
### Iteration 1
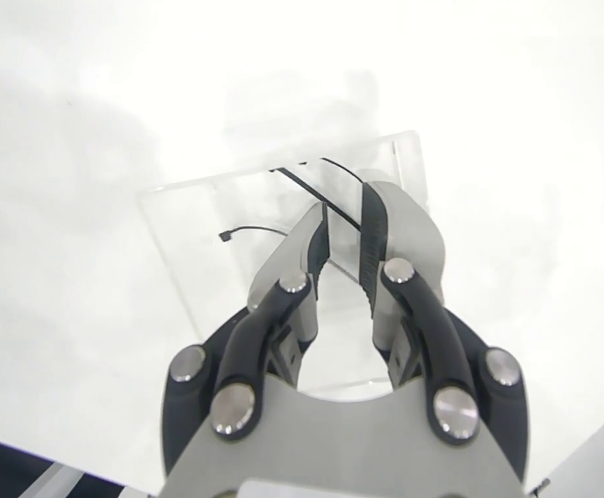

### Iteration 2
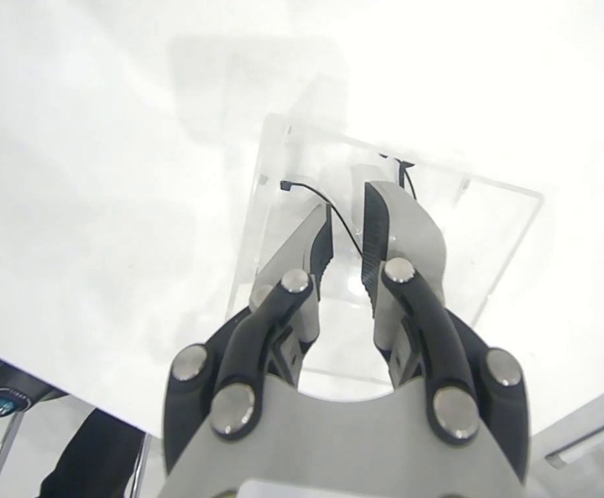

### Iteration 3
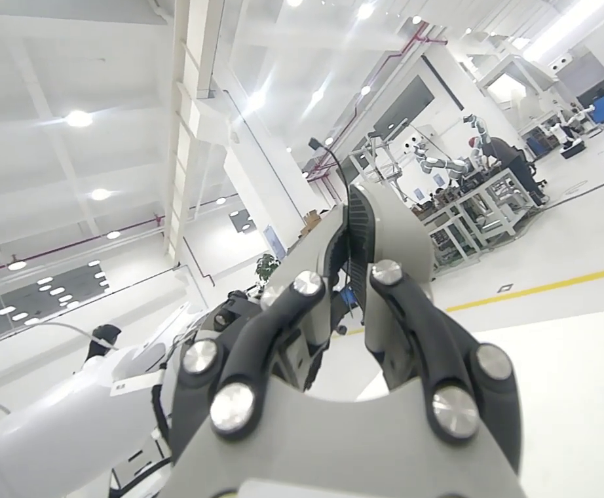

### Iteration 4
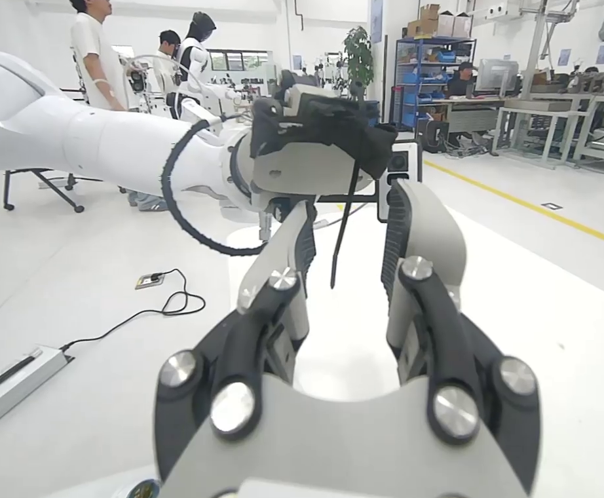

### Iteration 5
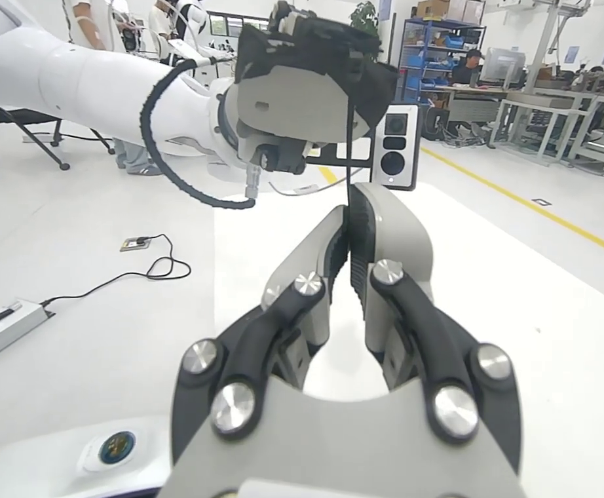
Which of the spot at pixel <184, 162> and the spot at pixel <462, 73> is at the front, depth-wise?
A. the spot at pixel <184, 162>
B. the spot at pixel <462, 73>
A.
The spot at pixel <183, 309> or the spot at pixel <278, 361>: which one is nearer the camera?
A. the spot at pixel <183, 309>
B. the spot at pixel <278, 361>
B.
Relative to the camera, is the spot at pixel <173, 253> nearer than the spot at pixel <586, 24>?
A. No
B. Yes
B.
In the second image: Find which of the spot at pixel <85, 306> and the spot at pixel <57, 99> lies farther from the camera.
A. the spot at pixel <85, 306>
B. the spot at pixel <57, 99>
A.
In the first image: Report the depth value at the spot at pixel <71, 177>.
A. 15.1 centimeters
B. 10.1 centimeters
A.
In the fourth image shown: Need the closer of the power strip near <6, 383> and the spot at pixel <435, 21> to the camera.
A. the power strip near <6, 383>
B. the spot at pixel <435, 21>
A.
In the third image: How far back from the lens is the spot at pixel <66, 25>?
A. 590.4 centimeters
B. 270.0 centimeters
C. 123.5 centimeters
B.
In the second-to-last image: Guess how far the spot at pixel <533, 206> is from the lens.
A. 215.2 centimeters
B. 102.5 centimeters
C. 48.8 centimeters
A.
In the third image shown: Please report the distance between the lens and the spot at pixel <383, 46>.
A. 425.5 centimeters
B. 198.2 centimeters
A.
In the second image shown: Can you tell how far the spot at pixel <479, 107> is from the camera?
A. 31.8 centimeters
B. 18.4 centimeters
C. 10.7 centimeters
C.
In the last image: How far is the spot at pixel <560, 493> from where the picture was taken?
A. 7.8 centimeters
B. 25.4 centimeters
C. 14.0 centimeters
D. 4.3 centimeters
B.
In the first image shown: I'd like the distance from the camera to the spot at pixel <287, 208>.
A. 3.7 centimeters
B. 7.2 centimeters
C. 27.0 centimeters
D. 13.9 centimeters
D.
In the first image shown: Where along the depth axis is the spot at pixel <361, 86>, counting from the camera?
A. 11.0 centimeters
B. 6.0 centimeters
A.
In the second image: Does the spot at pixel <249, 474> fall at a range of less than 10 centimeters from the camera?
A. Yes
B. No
A.
